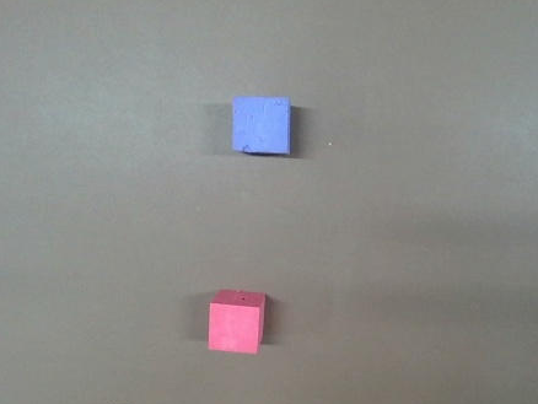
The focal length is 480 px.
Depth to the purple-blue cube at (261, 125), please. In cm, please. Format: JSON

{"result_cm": 52.4}

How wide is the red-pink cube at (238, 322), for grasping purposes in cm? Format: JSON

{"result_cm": 6.5}

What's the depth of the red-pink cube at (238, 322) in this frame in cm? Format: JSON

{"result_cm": 57.0}

